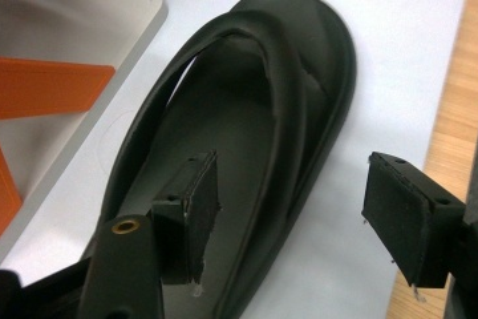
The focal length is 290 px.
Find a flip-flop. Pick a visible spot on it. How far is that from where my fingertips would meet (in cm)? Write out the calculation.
Where the fingertips would meet: at (286, 176), depth ≈ 11.2 cm
Flip-flop: at (248, 97), depth ≈ 19.7 cm
Ahead = object depth − fingertip depth = 19.7 − 11.2 = 8.5 cm
Right of the fingertips ≈ -1.9 cm
Down from the fingertips ≈ -4.8 cm
Straight-line distance = √(ahead² + right² + down²) = √(8.5² + (-1.9)² + (-4.8)²) = 9.9 cm
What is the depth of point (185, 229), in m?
0.070
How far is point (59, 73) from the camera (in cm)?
17.1
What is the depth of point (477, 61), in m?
0.245
